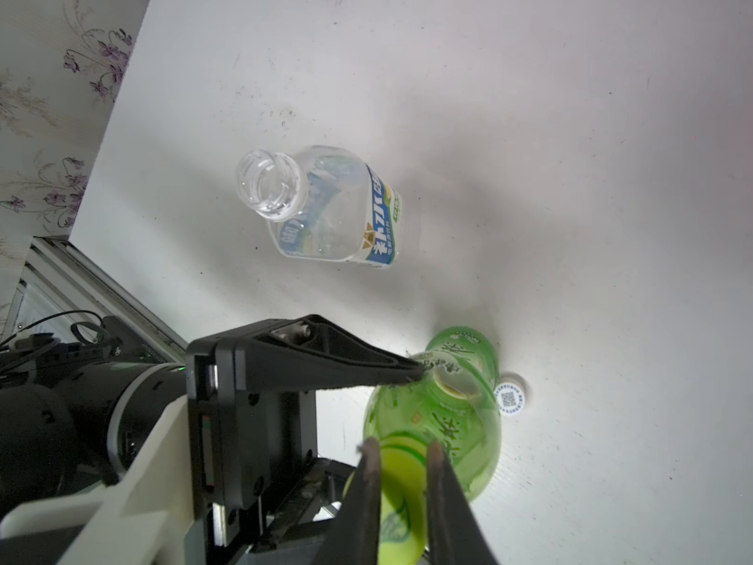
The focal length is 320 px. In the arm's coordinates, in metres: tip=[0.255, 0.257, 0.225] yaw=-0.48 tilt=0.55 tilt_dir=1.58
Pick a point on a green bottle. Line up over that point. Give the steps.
Green bottle: pixel (445, 408)
Where the gripper would land: (408, 449)
Offset right in the image ~ 0.006 m
Offset up in the image ~ 0.000 m
Image right, in the arm's axes = (cos(yaw), sin(yaw)) = (cos(-0.48), sin(-0.48)) = (0.887, -0.462)
Image up, in the arm's axes = (-sin(yaw), cos(yaw)) = (0.462, 0.887)
Move = offset right * image right + offset up * image up = 0.006 * (0.887, -0.462) + 0.000 * (0.462, 0.887) = (0.005, -0.003) m
Target = tip + move = (0.255, 0.257) + (0.005, -0.003) = (0.260, 0.254) m
Distance to move = sqrt(0.005**2 + (-0.003)**2) = 0.006 m
Lined up already (within 0.02 m)? 0.006 < 0.02, so yes
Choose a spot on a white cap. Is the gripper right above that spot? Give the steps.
White cap: pixel (511, 387)
Where the gripper would land: (408, 449)
Offset right in the image ~ 0.042 m
Offset up in the image ~ -0.036 m (measured in the arm's xy plane; from this camera angle, the point appears above the landing spot)
Image right, in the arm's axes = (cos(yaw), sin(yaw)) = (cos(-0.48), sin(-0.48)) = (0.887, -0.462)
Image up, in the arm's axes = (-sin(yaw), cos(yaw)) = (0.462, 0.887)
Move = offset right * image right + offset up * image up = 0.042 * (0.887, -0.462) + (-0.036) * (0.462, 0.887) = (0.021, -0.051) m
Target = tip + move = (0.255, 0.257) + (0.021, -0.051) = (0.276, 0.206) m
Distance to move = sqrt(0.021**2 + (-0.051)**2) = 0.055 m
Lined up (within 0.02 m)? 0.055 >= 0.02, so no
